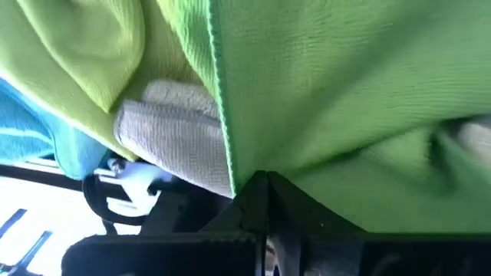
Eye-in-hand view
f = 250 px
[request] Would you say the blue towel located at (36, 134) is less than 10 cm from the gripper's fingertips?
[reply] Nope
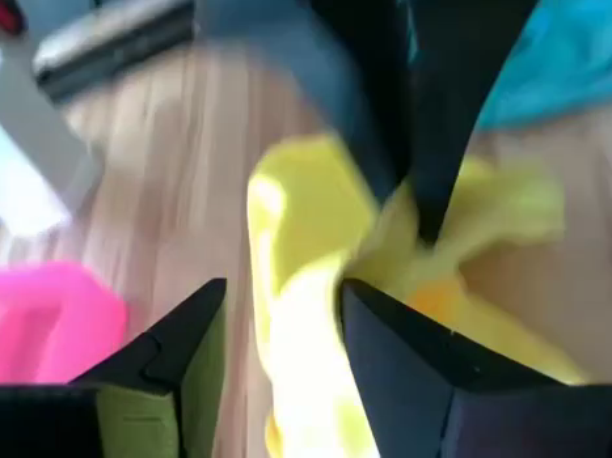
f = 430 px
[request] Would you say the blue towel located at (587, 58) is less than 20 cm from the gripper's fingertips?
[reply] Nope
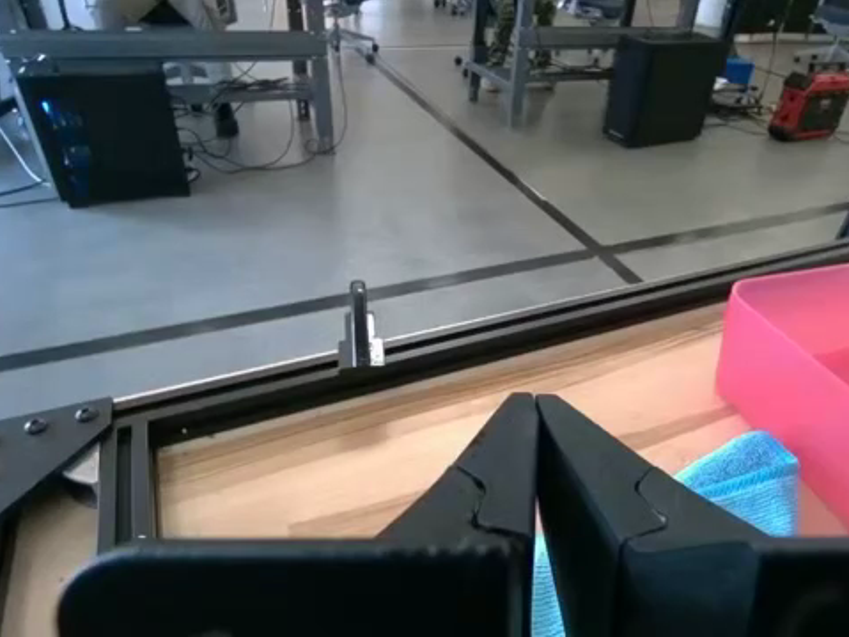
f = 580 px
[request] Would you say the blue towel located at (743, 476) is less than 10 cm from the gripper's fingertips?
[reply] Nope
